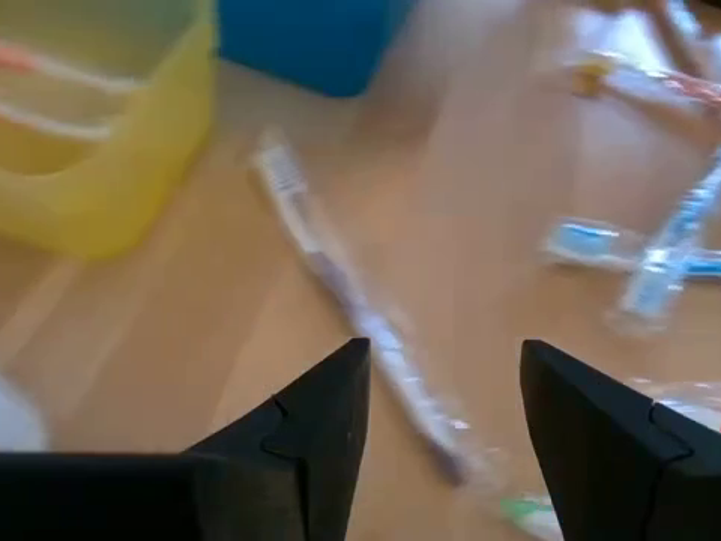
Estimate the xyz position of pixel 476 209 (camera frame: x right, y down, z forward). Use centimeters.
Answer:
(6.5, -3.4, 26.7)

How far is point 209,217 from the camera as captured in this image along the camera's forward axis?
24.7 cm

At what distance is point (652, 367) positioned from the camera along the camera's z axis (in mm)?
226

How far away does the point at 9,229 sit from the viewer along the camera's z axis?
0.712 ft

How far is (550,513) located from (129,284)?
7.90 inches

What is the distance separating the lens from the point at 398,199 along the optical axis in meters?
0.265

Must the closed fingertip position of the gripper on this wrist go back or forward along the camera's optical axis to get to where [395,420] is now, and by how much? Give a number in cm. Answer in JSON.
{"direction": "forward", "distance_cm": 9.6}

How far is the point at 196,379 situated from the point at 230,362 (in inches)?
0.58

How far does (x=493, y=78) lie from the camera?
12.92 inches

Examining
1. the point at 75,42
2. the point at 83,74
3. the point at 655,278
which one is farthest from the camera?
the point at 75,42

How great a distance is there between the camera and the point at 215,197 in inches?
9.96

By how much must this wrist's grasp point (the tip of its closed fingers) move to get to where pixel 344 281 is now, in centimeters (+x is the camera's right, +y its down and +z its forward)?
(-2.6, -1.5, 11.9)

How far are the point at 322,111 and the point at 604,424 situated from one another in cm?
26.1

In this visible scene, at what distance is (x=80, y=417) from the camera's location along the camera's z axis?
0.194m

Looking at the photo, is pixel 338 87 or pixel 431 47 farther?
pixel 431 47

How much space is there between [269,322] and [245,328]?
0.011 m

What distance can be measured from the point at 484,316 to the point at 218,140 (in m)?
0.171

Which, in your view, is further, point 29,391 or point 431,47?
point 431,47

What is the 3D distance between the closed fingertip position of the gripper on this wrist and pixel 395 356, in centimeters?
10.0

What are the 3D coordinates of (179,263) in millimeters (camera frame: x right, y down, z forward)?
(-83, -3, 232)

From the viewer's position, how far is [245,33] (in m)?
0.281

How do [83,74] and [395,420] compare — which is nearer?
[395,420]

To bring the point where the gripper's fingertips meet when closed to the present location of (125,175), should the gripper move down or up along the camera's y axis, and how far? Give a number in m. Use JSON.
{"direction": "up", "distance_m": 0.058}

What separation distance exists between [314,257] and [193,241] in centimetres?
5.9

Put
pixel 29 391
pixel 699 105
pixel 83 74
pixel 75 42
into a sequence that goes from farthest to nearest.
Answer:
pixel 699 105 > pixel 75 42 > pixel 83 74 > pixel 29 391

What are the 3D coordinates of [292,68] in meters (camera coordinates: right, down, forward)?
(-0.040, -0.119, 0.292)

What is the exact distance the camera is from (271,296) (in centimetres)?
22.8
